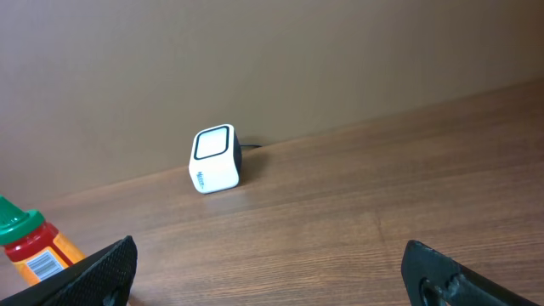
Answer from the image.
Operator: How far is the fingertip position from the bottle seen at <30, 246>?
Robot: 30.5 cm
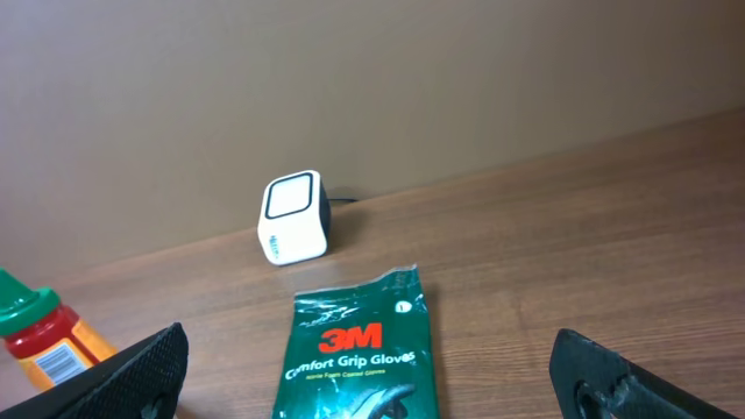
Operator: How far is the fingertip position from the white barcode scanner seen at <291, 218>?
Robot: 42.7 cm
